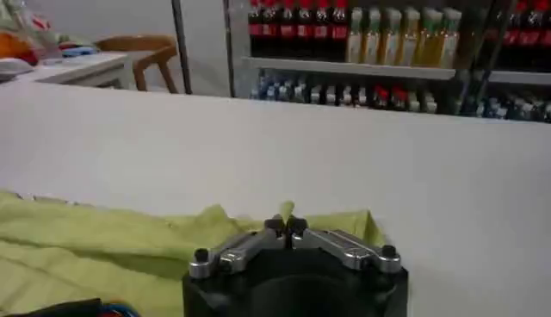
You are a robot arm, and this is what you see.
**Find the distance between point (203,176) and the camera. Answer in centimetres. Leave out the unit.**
36.4

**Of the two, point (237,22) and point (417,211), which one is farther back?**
point (237,22)

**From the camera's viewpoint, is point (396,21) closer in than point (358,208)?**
no

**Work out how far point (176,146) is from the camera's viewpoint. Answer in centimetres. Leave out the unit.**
43.3

